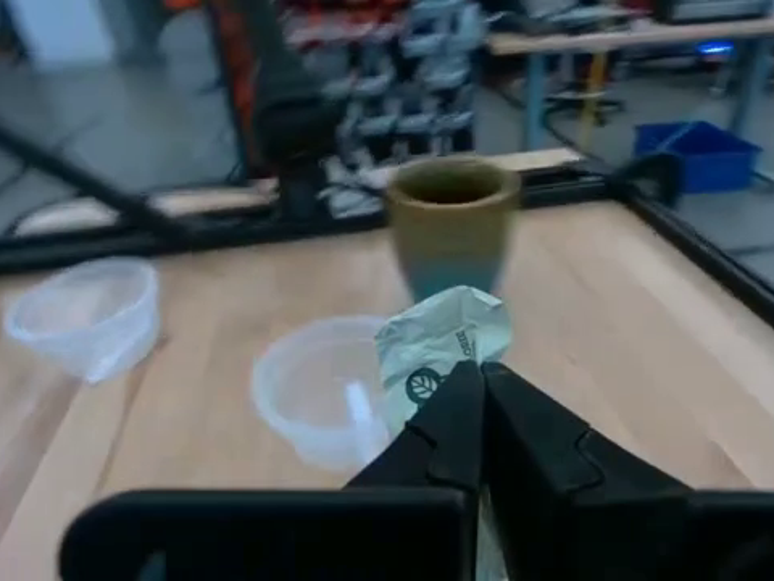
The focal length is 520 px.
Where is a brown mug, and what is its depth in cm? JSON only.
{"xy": [461, 186], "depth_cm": 42.5}
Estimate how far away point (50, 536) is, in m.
0.288
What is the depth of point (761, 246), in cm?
206.9
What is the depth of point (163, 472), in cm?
32.2
